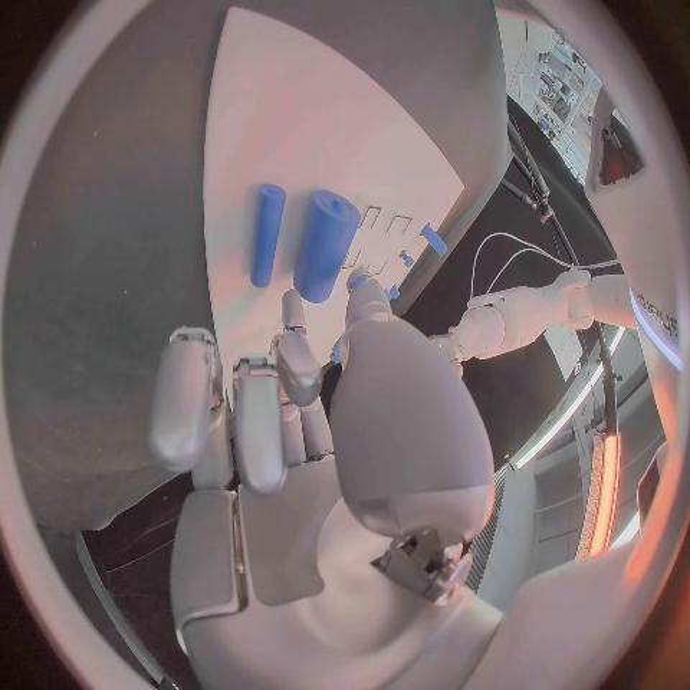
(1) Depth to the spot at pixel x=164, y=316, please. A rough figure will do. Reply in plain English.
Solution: Looks like 4 inches.
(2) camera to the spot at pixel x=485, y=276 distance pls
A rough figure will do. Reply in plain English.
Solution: About 24 inches.
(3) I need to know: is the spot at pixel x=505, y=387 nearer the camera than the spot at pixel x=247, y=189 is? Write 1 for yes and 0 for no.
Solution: 0
